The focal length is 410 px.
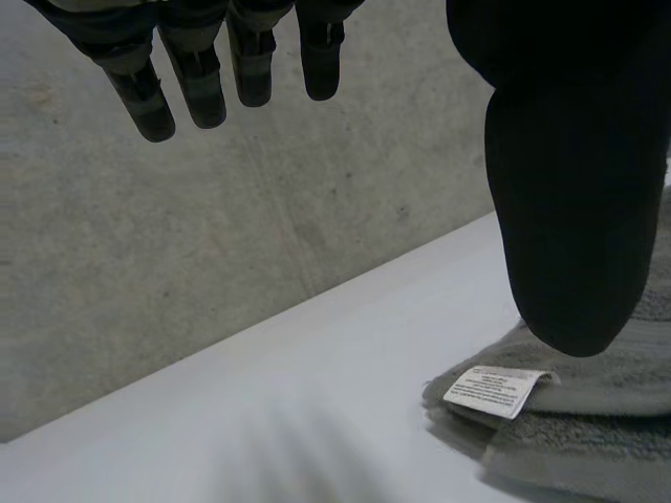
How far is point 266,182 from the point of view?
65.9 centimetres

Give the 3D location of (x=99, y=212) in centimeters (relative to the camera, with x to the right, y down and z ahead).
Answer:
(-33.3, -6.0, 57.3)

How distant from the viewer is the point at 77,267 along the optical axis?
0.567m

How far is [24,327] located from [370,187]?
0.556 metres

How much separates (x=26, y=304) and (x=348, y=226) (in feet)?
1.580

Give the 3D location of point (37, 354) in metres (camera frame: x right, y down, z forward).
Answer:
(-0.406, 0.136, 0.553)

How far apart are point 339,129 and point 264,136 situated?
0.130 m

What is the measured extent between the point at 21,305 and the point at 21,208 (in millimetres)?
130

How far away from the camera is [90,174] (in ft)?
1.862

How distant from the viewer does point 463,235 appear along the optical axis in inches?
29.13

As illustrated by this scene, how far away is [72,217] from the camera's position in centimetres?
56.2

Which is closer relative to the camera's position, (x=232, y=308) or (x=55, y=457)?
(x=55, y=457)

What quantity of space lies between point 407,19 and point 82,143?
0.578 m

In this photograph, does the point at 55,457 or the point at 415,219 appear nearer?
the point at 55,457

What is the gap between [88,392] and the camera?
0.577 meters

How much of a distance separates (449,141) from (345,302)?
39.2 cm

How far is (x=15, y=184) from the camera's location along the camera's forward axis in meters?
0.536

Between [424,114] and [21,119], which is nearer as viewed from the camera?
[21,119]

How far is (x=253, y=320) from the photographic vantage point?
2.164 feet

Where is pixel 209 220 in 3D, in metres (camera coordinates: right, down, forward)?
(-0.195, -0.053, 0.629)

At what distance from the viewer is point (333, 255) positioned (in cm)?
70.7
